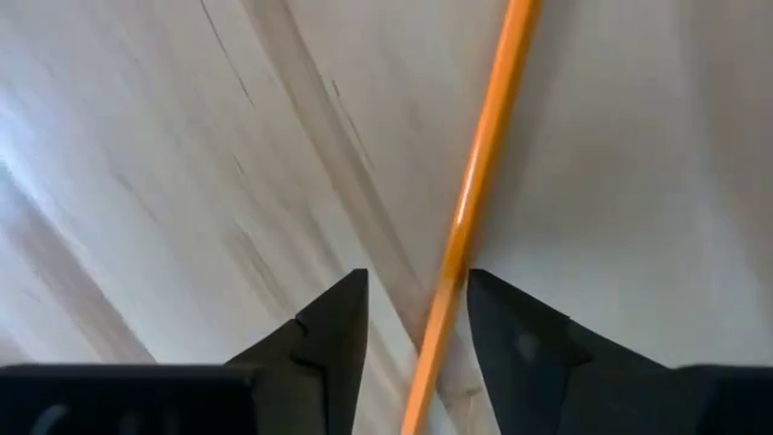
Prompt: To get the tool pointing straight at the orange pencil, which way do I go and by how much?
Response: Left 0.1 cm and down 5.6 cm.

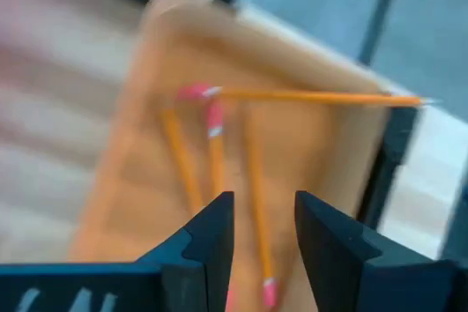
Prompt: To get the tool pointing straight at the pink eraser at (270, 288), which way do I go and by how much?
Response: Right 1.6 cm and down 16.5 cm.

